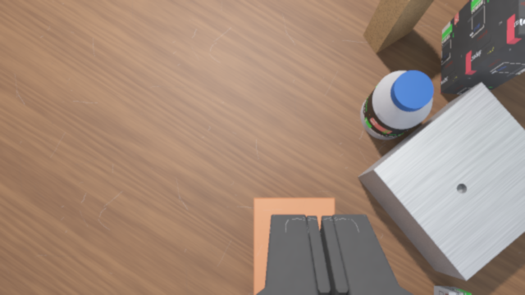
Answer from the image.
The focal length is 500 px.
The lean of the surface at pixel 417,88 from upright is 90 degrees.
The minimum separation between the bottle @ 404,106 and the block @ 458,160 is 0.5 centimeters.
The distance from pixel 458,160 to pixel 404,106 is 6.4 centimeters.
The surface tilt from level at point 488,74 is 90 degrees.
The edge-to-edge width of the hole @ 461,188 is 0.8 centimeters.
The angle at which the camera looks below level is 82 degrees.
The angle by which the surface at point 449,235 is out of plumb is 90 degrees.
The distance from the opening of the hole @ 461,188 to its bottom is 0.9 centimeters.
